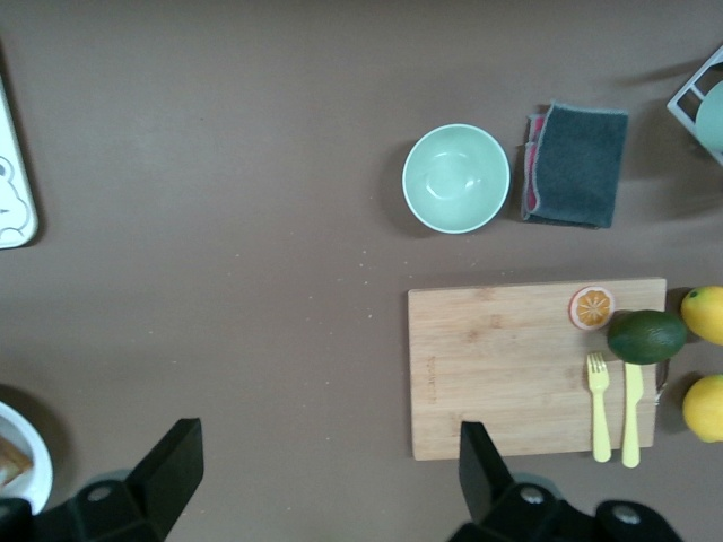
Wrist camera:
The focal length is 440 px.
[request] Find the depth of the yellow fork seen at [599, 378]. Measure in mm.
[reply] I'd estimate 561 millimeters.
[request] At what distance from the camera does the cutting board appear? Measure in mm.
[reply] Estimated at 563 millimeters.
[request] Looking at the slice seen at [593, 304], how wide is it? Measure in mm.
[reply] Maybe 56 millimeters.
